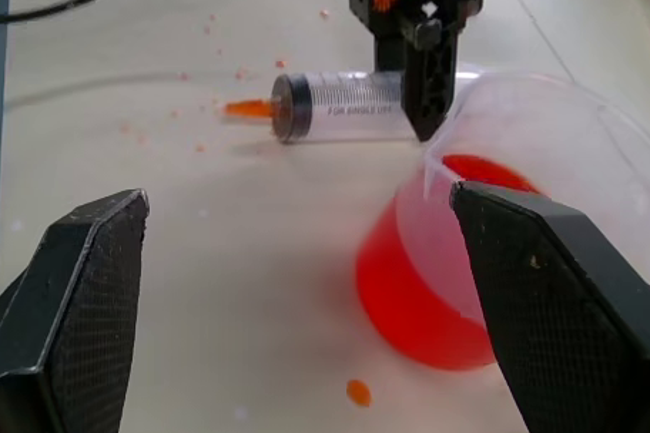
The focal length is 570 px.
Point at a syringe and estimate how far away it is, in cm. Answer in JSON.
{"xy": [320, 106], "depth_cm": 29.2}
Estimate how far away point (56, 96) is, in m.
0.296
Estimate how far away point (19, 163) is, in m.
0.270
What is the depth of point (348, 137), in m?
0.306
